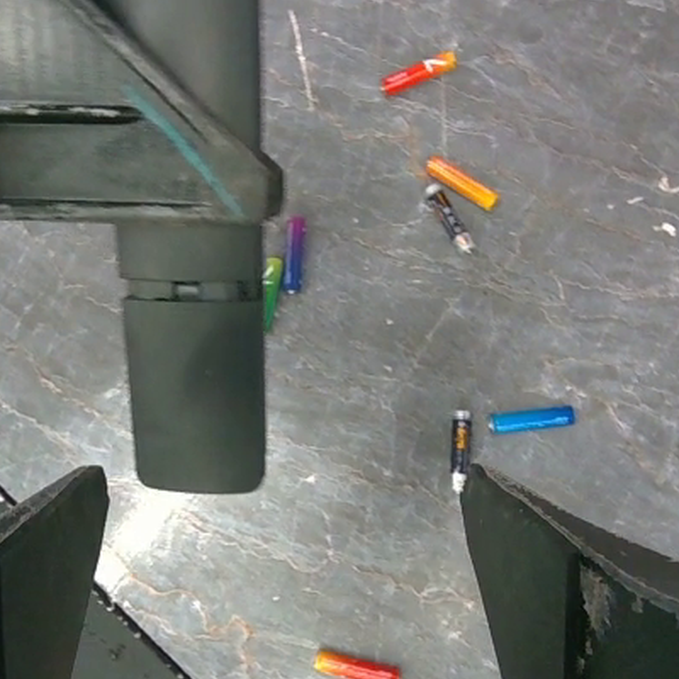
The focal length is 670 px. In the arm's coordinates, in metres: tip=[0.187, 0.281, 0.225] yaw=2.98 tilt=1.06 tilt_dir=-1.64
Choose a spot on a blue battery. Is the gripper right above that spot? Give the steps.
Blue battery: at (559, 415)
Going straight down, the gripper lands at: (349, 499)
Gap right in the picture ≈ 0.110 m
Gap up in the picture ≈ 0.041 m
Picture right, in the arm's axes = (cos(yaw), sin(yaw)) = (cos(2.98), sin(2.98)) = (-0.987, 0.161)
Picture up, in the arm's axes = (-sin(yaw), cos(yaw)) = (-0.161, -0.987)
Move = gap right × picture right + gap up × picture up = 0.110 × (-0.987, 0.161) + 0.041 × (-0.161, -0.987) = (-0.115, -0.023) m
New position = tip + move = (0.187, 0.281) + (-0.115, -0.023) = (0.072, 0.258) m
Distance to move = √((-0.115)² + (-0.023)²) = 0.117 m
Lined up (within 0.02 m)? 0.117 ≥ 0.02, so no
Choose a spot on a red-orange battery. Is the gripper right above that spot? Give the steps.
Red-orange battery: at (333, 664)
Going straight down, the gripper lands at: (349, 499)
Gap right in the picture ≈ -0.010 m
Gap up in the picture ≈ -0.084 m
Picture right, in the arm's axes = (cos(yaw), sin(yaw)) = (cos(2.98), sin(2.98)) = (-0.987, 0.161)
Picture up, in the arm's axes = (-sin(yaw), cos(yaw)) = (-0.161, -0.987)
Move = gap right × picture right + gap up × picture up = -0.010 × (-0.987, 0.161) + (-0.084) × (-0.161, -0.987) = (0.023, 0.081) m
New position = tip + move = (0.187, 0.281) + (0.023, 0.081) = (0.210, 0.362) m
Distance to move = √(0.023² + 0.081²) = 0.084 m
Lined up (within 0.02 m)? 0.084 ≥ 0.02, so no
